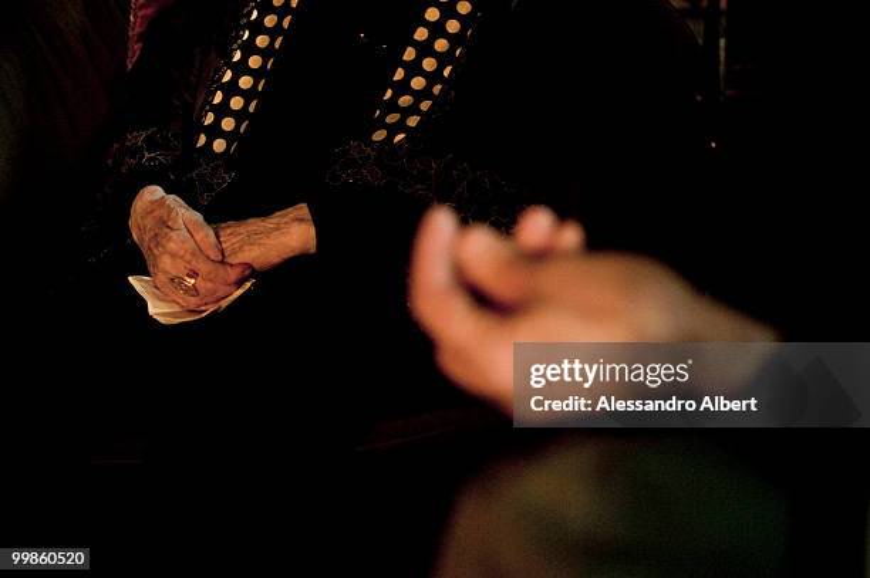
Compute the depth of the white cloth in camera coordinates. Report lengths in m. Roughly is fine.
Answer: 1.3 m
